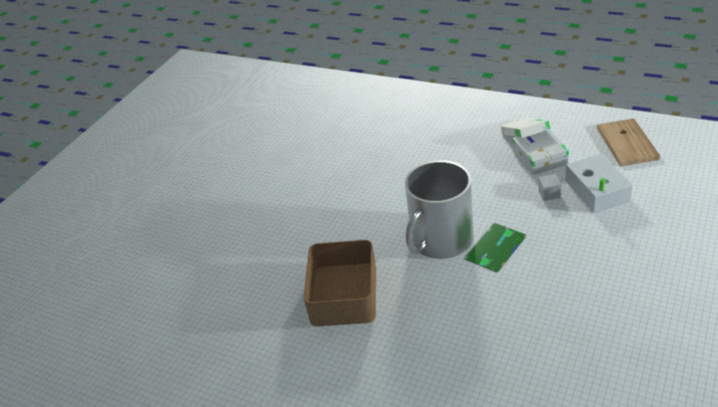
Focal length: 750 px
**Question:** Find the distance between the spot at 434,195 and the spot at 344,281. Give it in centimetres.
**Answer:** 18.6 cm

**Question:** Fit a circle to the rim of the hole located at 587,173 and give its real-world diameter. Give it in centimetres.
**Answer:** 1.8 cm

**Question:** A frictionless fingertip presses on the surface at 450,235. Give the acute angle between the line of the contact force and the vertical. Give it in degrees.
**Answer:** 90°

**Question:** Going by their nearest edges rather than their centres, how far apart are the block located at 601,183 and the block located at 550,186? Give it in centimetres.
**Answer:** 2.1 cm

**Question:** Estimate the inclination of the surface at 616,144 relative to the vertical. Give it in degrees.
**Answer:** 89°

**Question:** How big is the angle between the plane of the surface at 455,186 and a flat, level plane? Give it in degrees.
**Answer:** 90°

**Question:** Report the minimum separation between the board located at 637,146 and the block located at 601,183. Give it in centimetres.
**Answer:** 3.0 cm

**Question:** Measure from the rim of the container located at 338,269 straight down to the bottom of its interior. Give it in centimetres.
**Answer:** 4.6 cm

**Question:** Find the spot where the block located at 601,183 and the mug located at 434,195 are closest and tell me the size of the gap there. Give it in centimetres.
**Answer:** 17.2 cm

